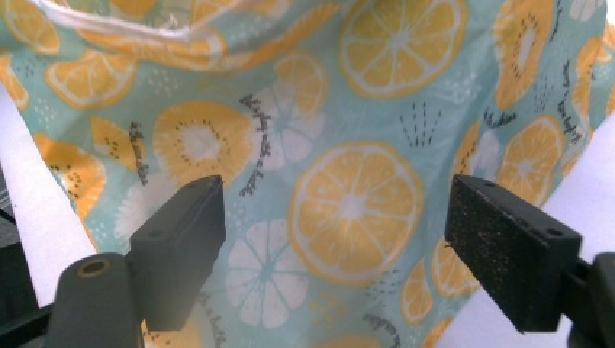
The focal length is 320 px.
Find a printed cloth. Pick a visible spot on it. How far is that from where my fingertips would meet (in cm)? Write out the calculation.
Where the fingertips would meet: pixel (331, 192), depth ≈ 11.2 cm
Printed cloth: pixel (341, 196), depth ≈ 12.5 cm
Ahead = object depth − fingertip depth = 12.5 − 11.2 = 1.3 cm
Right of the fingertips ≈ 0.5 cm
Down from the fingertips ≈ 0.3 cm
Distance = √(ahead² + right² + down²) = √(1.3² + 0.5² + 0.3²) = 1.4 cm
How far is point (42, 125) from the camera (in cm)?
15.6
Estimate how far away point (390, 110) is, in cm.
12.4
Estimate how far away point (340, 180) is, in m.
0.127
